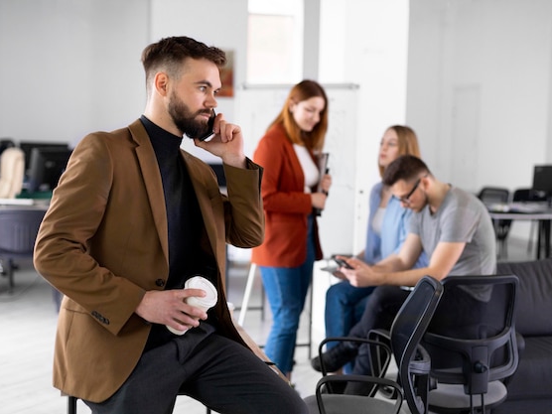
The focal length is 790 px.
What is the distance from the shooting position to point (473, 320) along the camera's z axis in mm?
3180

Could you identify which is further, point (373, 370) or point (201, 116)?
point (373, 370)

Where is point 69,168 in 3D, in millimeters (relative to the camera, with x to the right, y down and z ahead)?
(-513, -96, 1971)

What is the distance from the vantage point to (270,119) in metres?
5.70

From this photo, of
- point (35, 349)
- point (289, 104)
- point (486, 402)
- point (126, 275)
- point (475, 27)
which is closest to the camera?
point (126, 275)

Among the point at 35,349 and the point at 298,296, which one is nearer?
the point at 298,296

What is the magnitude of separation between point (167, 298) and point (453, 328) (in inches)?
63.5

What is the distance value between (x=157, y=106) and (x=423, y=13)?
907cm

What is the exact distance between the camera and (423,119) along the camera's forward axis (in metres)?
10.6

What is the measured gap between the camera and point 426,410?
3.02m

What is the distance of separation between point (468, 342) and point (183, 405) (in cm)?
170

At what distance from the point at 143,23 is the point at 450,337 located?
8.44m

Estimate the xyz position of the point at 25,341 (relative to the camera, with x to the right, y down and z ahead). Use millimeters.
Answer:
(-1704, 911, 5390)

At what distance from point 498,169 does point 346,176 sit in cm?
537

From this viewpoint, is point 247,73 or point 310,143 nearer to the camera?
point 310,143

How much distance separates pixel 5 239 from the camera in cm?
592

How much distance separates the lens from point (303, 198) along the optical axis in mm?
3942

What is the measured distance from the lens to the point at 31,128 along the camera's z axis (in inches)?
426

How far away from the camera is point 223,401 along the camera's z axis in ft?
6.87

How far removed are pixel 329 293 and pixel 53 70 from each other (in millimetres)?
7730

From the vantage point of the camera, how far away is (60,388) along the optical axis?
79.8 inches

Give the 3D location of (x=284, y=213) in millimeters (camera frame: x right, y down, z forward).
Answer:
(43, 35, 3990)

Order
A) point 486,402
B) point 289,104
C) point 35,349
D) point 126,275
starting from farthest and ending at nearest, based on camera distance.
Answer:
point 35,349, point 289,104, point 486,402, point 126,275
